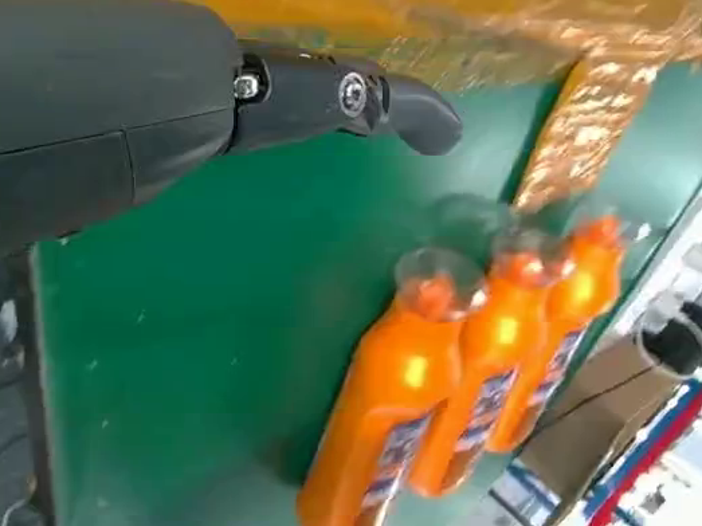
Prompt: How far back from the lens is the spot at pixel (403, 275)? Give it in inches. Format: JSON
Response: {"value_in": 15.3}

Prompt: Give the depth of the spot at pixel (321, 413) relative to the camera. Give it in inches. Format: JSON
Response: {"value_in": 17.9}

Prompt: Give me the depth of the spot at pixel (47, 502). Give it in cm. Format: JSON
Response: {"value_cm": 30.2}

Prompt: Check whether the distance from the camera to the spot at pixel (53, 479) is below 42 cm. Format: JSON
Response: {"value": true}

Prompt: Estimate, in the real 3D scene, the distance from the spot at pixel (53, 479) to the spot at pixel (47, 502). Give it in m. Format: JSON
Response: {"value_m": 0.023}

